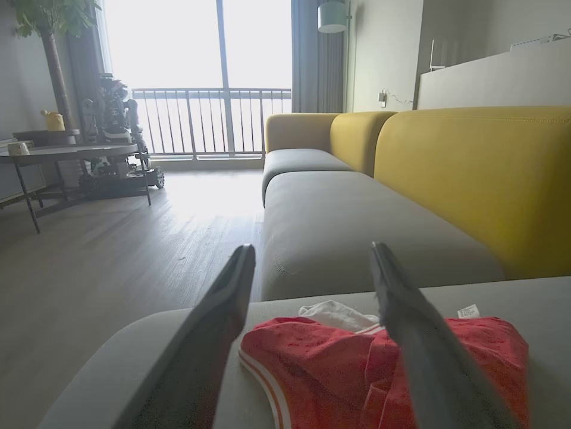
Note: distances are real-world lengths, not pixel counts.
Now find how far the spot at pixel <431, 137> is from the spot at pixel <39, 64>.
Around 3.22 meters
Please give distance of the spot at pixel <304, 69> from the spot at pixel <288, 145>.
Around 1.19 meters
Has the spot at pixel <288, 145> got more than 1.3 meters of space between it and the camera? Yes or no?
Yes
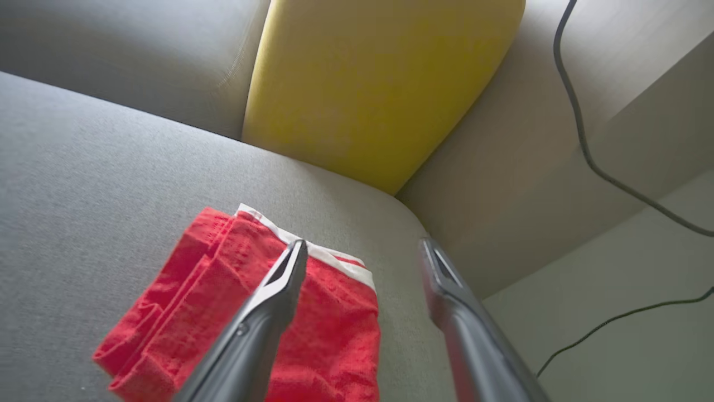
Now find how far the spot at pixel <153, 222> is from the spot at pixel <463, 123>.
Around 0.39 meters
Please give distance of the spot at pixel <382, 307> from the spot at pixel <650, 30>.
Around 0.36 meters
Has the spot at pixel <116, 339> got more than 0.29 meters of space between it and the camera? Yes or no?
No
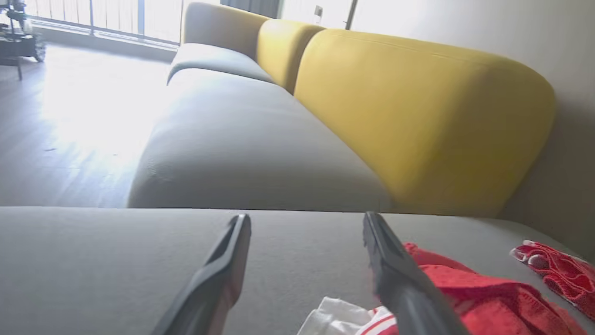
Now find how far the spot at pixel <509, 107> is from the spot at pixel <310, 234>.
Around 0.53 meters
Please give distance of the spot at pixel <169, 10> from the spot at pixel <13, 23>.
Around 1.39 meters
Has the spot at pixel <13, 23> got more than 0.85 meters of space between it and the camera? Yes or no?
Yes
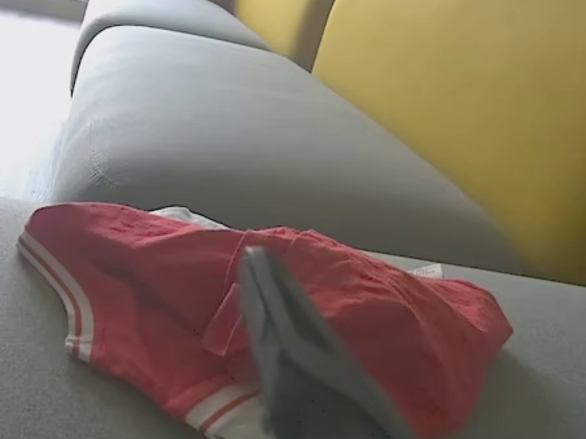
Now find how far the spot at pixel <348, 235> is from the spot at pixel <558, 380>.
Around 0.37 meters
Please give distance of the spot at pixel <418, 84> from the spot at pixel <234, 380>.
Around 0.96 meters
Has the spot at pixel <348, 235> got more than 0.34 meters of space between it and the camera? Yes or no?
Yes
